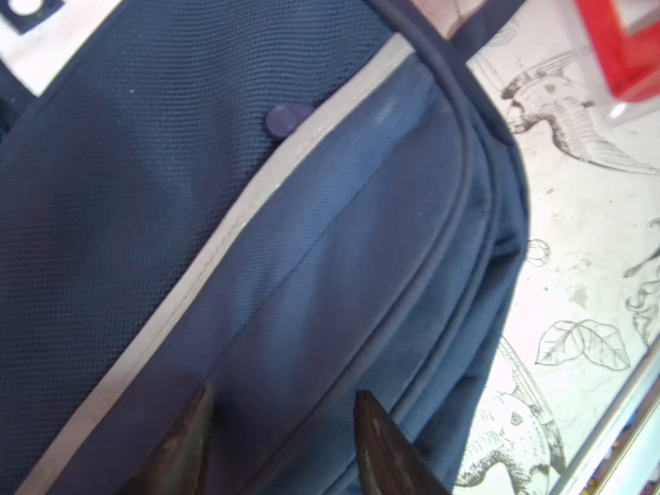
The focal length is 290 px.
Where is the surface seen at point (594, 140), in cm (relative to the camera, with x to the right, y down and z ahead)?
(19.9, -7.7, 26.1)

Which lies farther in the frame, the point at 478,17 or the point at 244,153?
the point at 478,17

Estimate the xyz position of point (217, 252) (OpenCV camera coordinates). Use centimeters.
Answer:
(-4.0, 0.2, 9.7)

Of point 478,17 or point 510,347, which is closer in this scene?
point 510,347

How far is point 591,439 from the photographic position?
0.774 feet

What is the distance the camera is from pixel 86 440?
0.312ft

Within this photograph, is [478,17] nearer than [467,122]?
No

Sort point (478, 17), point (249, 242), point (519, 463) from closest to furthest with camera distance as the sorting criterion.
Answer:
point (249, 242) < point (519, 463) < point (478, 17)

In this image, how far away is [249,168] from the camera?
0.334ft

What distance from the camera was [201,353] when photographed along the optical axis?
0.097 m

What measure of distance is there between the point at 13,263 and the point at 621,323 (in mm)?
364

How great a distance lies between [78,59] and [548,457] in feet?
1.144

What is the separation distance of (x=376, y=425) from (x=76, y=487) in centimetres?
11.0

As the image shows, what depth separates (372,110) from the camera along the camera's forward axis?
99 mm

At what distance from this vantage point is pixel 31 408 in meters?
0.095

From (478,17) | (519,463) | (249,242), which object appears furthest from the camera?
(478,17)

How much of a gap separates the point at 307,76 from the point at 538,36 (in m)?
0.255

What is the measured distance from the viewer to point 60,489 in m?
0.094

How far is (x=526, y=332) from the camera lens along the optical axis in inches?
9.29

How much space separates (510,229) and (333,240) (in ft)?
0.238

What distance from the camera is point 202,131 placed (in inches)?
4.15

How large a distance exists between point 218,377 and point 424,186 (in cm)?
9.1

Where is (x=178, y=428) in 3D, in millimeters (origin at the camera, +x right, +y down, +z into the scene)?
(-42, 46, 75)
